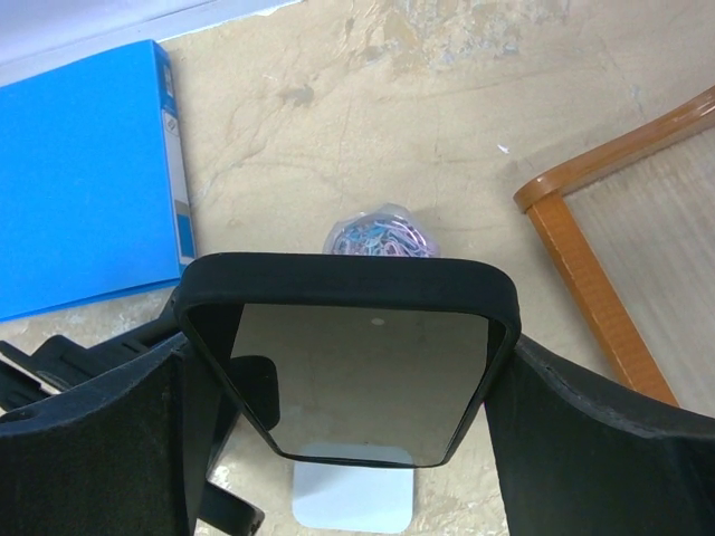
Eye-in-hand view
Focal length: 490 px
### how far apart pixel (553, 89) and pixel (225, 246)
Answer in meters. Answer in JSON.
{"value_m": 0.228}

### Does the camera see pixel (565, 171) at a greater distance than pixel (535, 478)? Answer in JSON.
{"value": true}

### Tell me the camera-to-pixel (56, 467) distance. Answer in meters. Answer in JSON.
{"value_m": 0.062}

